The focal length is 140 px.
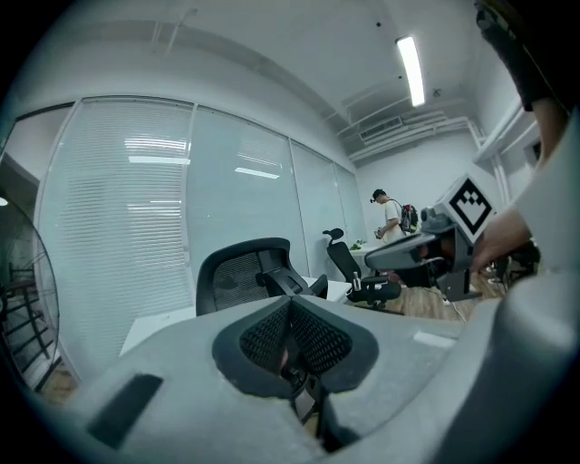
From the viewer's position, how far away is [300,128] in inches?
64.04

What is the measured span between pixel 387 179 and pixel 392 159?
1.497 ft

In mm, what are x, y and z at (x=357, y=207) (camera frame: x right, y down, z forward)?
(1388, -465, 2648)

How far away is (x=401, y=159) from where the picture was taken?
2169mm

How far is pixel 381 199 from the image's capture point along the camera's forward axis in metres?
1.94

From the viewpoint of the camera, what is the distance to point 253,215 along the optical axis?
1.12 metres

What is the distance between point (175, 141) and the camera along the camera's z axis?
2.297 feet

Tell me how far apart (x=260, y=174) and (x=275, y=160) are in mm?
274

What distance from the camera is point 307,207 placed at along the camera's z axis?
5.235ft

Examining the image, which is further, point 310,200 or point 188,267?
point 310,200

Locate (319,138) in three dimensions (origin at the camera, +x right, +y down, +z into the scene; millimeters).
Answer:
(463, -1486, 1927)

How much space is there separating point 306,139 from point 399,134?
1.88 meters

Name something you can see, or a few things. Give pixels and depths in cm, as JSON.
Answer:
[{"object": "person", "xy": [390, 218], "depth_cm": 172.5}]

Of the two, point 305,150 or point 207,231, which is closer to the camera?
point 207,231

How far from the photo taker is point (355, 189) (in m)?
2.69

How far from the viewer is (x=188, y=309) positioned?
693mm

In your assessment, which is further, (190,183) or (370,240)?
(370,240)

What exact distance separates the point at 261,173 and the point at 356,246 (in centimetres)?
189.3
